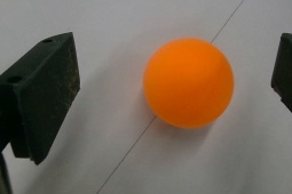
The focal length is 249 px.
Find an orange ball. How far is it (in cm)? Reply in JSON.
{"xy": [189, 82], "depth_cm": 9.5}
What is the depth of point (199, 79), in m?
0.095
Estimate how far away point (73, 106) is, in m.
0.118
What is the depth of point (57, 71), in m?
0.083
